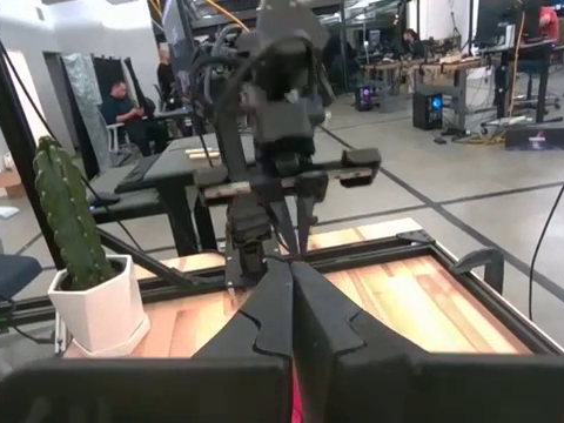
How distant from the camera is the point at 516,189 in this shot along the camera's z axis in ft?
10.433

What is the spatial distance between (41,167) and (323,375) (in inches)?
22.85

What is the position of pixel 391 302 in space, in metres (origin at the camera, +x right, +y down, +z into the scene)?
(0.191, 0.160, 0.679)

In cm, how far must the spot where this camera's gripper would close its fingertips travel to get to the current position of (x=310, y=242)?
80.5

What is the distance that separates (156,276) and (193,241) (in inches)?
18.74

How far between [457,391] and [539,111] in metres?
5.233

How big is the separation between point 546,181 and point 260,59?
141.81 inches

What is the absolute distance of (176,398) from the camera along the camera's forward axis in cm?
3.4

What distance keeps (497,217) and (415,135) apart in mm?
2638

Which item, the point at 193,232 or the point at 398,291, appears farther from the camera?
the point at 193,232

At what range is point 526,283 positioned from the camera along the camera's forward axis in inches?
81.26

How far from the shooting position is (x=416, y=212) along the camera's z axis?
10.016ft

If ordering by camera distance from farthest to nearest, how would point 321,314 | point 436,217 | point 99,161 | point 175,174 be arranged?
point 99,161 → point 436,217 → point 175,174 → point 321,314

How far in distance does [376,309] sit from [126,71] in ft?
18.022

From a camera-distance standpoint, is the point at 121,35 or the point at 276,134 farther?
the point at 121,35

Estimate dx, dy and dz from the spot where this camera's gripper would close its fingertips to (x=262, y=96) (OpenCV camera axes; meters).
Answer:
(-0.022, -0.136, 0.277)

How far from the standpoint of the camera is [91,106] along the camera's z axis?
488.9 centimetres

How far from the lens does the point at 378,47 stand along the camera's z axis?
6.362m

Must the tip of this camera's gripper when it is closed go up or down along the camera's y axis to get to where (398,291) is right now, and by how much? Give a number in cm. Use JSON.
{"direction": "down", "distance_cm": 12.7}

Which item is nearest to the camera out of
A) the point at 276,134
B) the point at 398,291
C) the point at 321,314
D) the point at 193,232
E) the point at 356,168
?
the point at 321,314

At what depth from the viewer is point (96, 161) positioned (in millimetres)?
4849

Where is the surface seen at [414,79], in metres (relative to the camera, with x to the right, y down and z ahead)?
(1.938, -1.953, 5.760)

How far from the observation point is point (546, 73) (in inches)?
162.73

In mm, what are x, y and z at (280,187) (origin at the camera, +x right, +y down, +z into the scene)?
(-3, -23, 362)

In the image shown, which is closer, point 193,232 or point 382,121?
point 193,232

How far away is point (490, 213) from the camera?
2.856 meters

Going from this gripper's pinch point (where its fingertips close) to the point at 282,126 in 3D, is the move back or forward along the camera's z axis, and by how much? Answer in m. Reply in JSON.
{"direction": "forward", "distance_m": 0.226}
